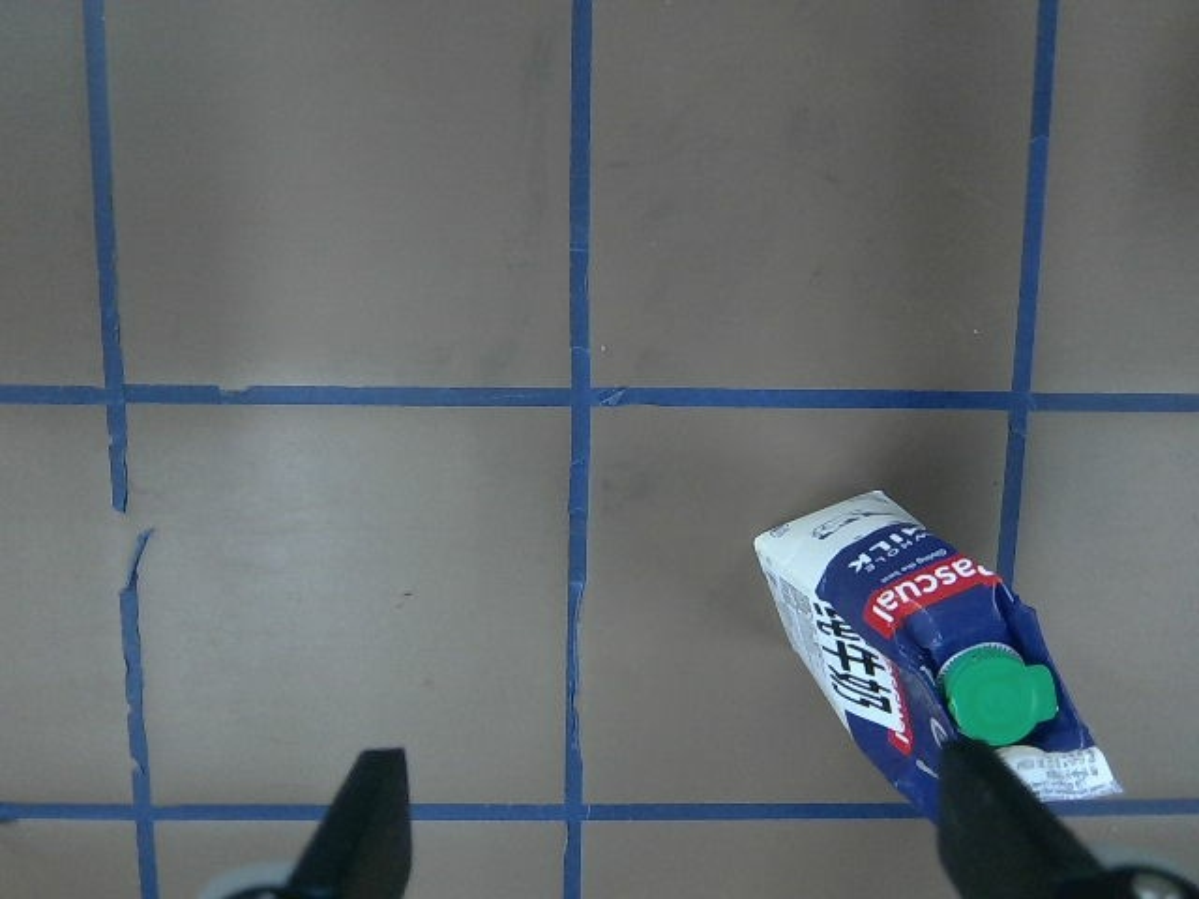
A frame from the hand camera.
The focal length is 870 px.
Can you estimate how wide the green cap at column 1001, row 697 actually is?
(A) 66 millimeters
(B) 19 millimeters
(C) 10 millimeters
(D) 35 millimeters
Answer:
(D) 35 millimeters
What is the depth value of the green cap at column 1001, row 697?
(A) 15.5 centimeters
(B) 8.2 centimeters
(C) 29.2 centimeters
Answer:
(C) 29.2 centimeters
